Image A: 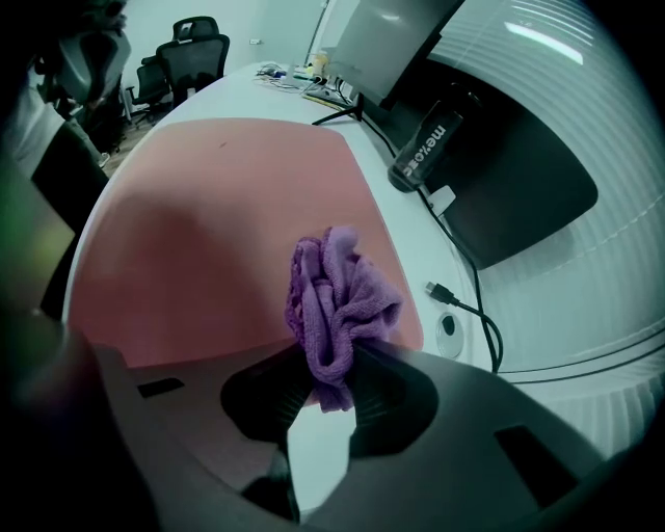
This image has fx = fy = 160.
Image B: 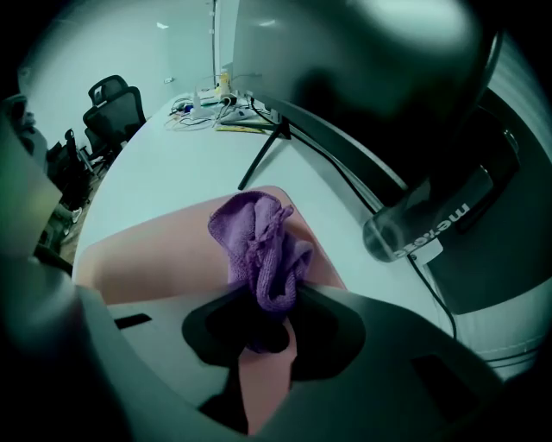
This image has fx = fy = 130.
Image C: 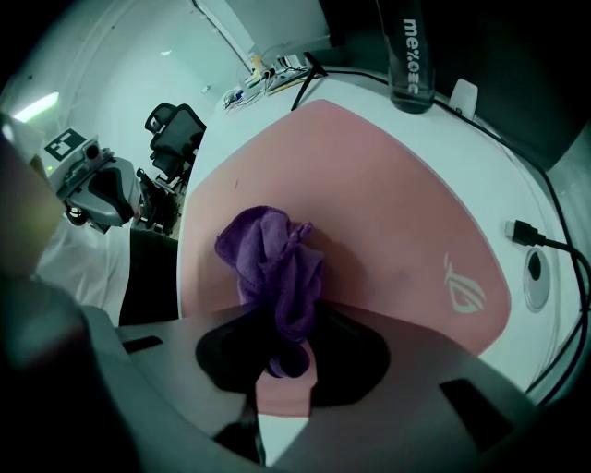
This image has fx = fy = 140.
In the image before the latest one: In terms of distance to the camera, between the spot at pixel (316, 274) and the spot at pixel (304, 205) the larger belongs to the spot at pixel (304, 205).
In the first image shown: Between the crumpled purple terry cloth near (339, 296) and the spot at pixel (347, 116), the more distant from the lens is the spot at pixel (347, 116).
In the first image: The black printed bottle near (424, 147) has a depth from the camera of 19 cm.
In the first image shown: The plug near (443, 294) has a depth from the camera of 17 cm.
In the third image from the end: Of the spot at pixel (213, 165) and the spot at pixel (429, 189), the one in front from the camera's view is the spot at pixel (213, 165).
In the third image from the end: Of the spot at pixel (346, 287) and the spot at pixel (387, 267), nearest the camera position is the spot at pixel (346, 287).
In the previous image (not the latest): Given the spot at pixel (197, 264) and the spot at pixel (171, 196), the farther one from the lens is the spot at pixel (171, 196).
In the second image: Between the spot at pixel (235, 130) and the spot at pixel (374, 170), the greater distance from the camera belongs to the spot at pixel (235, 130).
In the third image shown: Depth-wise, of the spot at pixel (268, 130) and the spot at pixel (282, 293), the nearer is the spot at pixel (282, 293).
